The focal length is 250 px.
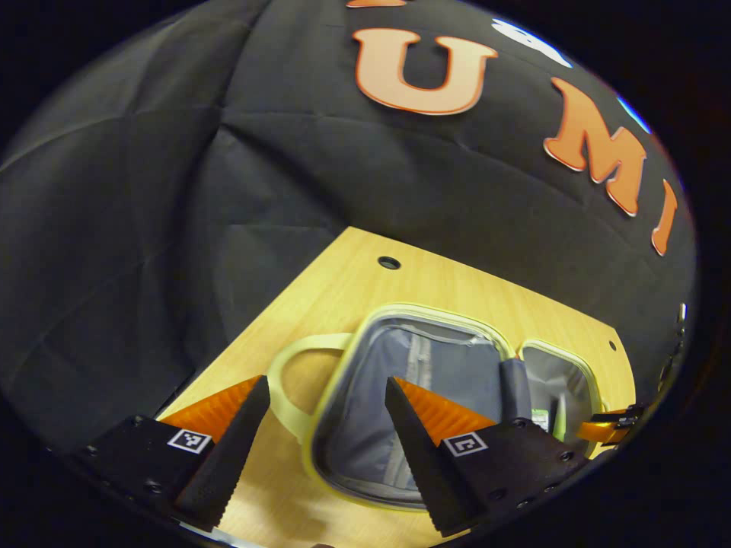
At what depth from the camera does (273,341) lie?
31.6cm

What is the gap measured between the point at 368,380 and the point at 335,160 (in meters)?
0.584

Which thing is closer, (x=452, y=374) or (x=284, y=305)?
(x=452, y=374)

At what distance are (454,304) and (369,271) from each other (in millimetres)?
212

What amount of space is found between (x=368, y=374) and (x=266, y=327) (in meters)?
0.169

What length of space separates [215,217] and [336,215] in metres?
0.365

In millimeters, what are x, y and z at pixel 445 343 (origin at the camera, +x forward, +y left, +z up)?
(352, -126, -121)

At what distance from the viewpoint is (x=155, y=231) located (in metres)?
0.431

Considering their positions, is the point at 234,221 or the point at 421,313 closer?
the point at 421,313

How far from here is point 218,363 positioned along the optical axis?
25.0 cm

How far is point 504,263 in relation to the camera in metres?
0.638

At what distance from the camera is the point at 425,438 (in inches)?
3.07

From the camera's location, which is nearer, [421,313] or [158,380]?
[421,313]

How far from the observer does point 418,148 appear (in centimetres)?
51.4

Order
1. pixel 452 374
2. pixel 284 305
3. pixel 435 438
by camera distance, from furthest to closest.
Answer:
pixel 284 305 > pixel 452 374 > pixel 435 438

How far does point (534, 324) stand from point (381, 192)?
56.8cm

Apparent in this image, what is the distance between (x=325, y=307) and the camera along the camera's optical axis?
1.366 ft

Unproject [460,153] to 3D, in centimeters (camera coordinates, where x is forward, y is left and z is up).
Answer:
(48.5, -23.6, 32.2)

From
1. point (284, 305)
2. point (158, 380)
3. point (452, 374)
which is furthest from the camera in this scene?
point (158, 380)

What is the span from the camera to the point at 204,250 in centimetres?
62.3

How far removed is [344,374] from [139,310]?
612 millimetres

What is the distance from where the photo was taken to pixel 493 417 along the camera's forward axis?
8.98 inches

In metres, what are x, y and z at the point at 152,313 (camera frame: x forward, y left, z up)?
(0.492, 0.603, -0.130)
